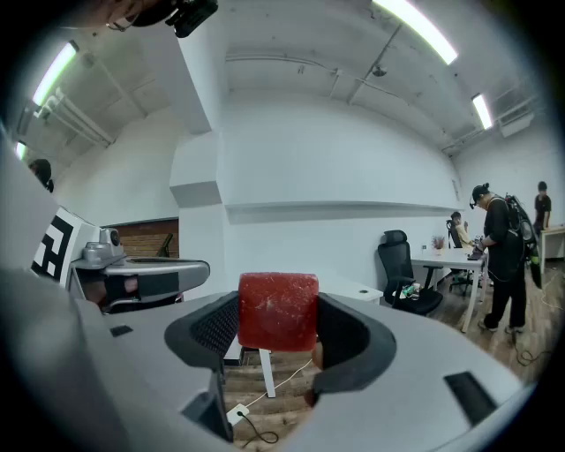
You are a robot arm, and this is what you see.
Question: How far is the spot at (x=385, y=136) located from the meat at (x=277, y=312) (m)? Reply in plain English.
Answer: The real-world distance between the spot at (x=385, y=136) and the meat at (x=277, y=312) is approximately 2.575 metres.

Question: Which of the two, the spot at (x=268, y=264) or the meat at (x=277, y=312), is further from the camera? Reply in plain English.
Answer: For the spot at (x=268, y=264) versus the meat at (x=277, y=312), the deeper object is the spot at (x=268, y=264).

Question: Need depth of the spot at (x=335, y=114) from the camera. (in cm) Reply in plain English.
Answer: The spot at (x=335, y=114) lies at roughly 141.3 centimetres from the camera.

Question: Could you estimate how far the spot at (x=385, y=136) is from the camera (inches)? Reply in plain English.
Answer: The z-distance from the camera to the spot at (x=385, y=136) is 59.8 inches.

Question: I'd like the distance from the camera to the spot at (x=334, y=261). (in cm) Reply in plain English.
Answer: The z-distance from the camera to the spot at (x=334, y=261) is 129.6 centimetres.

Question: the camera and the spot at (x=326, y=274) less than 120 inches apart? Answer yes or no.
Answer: yes

